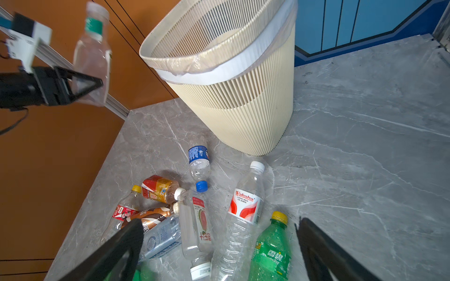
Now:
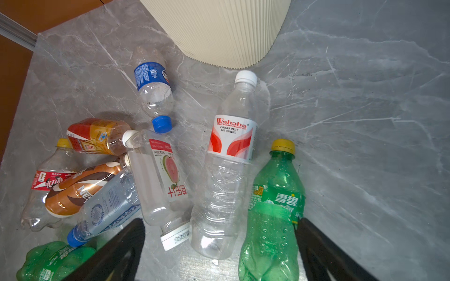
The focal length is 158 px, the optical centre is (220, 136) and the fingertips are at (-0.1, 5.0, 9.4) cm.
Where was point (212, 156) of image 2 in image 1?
[230, 215]
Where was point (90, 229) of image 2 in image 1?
[145, 254]
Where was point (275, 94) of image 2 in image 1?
[277, 177]
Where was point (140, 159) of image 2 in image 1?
[185, 209]
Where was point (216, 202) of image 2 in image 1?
[230, 249]
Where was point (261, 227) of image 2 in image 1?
[256, 271]
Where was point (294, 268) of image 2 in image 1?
out of view
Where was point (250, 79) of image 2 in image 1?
[259, 167]
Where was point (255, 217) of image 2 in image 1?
[254, 264]
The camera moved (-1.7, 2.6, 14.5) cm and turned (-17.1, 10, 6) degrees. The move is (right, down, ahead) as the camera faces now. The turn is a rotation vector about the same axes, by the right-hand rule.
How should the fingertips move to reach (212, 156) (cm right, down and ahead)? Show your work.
Match in image 1: (230, 215)
Lens distortion: small
Without the rotation = (230, 215) rotated by (17.1, -10, -6) degrees = (208, 162)
Disparity in y = 162 - 156 = 6 px, too small to triangulate
Depth by eye ≈ 19.7 cm
Right of the camera ≈ -1.0 cm
Down from the camera ≈ 2.3 cm
From the fingertips = (right, down, depth) - fingertips = (-1.0, 2.3, 19.7) - (-0.1, 5.0, 9.4) = (-0.9, -2.7, 10.3) cm
Between the fingers? no
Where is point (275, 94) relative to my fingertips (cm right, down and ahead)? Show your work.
Match in image 1: (277, 177)
Lens distortion: small, but non-square pixels can throw off triangulation
Depth by eye ≈ 25.2 cm
Right of the camera ≈ 8.8 cm
Down from the camera ≈ -6.3 cm
From the fingertips = (right, down, depth) - fingertips = (8.8, -6.3, 25.2) - (-0.1, 5.0, 9.4) = (8.9, -11.3, 15.8) cm
Between the fingers? no
